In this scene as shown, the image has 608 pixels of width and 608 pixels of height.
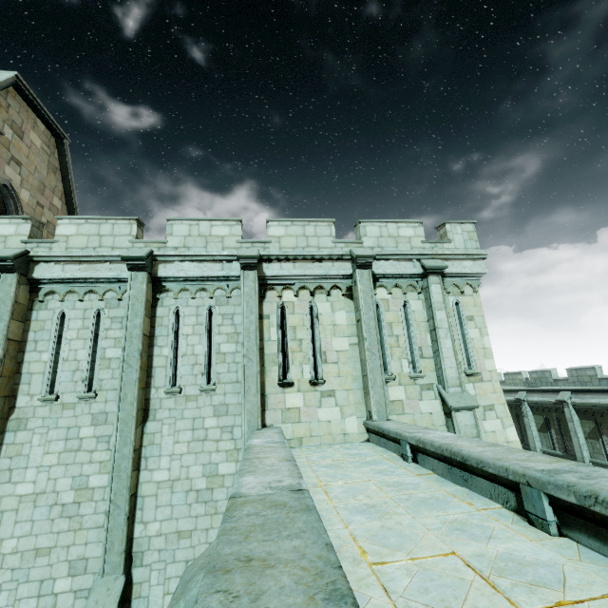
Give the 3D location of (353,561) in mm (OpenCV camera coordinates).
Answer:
(475, 2457, 2896)

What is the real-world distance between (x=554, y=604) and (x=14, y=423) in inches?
436

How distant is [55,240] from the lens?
9180mm

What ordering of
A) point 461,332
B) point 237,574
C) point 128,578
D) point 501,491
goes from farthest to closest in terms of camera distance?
point 461,332, point 128,578, point 501,491, point 237,574

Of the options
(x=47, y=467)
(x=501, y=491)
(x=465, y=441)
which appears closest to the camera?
(x=501, y=491)

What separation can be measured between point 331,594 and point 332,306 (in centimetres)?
858

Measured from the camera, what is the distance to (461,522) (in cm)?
354

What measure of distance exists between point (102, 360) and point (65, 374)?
0.98 metres

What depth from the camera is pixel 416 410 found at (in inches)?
368

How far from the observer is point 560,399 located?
21.0 m

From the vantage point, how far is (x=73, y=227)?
369 inches

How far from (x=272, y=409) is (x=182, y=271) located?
5.02 m

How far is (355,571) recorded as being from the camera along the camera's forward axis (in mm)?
2725

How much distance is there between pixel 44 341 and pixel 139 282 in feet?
10.1

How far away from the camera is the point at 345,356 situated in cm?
959

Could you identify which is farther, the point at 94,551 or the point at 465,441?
the point at 94,551

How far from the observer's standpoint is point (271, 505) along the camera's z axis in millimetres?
2801

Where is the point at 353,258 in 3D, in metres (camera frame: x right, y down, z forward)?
(1.63, -1.47, 9.93)

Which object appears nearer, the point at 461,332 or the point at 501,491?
the point at 501,491

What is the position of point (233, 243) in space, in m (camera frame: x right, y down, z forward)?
(-2.30, -1.96, 9.89)

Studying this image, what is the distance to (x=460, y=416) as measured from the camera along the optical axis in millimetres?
8953

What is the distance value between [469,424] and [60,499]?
11.1m

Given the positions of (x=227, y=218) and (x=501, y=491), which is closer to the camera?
(x=501, y=491)
